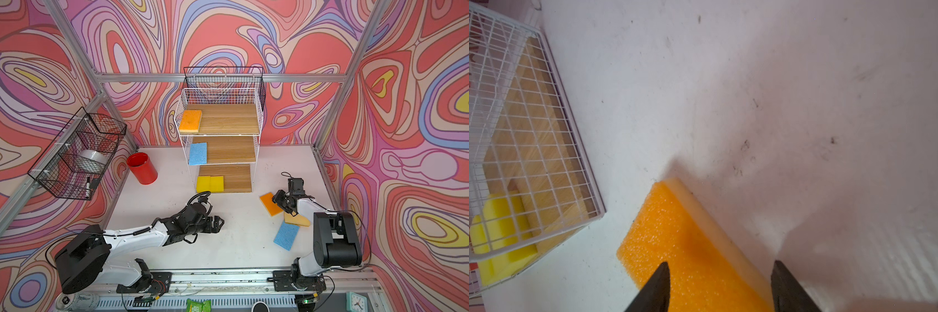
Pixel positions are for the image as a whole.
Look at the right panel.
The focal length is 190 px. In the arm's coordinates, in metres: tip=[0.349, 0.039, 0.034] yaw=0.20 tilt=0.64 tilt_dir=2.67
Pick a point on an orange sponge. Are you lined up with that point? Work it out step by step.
Orange sponge: at (675, 239)
Spot straight below the gripper: (718, 268)
Offset right in the image ≈ -0.028 m
Offset up in the image ≈ 0.010 m
Image right, in the arm's axes = (cos(yaw), sin(yaw)) = (cos(0.20), sin(0.20)) = (0.980, 0.199)
Image up, in the arm's axes = (-sin(yaw), cos(yaw)) = (-0.199, 0.980)
Move = offset right × image right + offset up × image up = -0.028 × (0.980, 0.199) + 0.010 × (-0.199, 0.980) = (-0.029, 0.004) m
Target = tip + move = (0.349, 0.039) + (-0.029, 0.004) = (0.320, 0.043) m
Distance to move = √((-0.029)² + 0.004²) = 0.029 m
Lined up (within 0.02 m)? 0.029 ≥ 0.02, so no
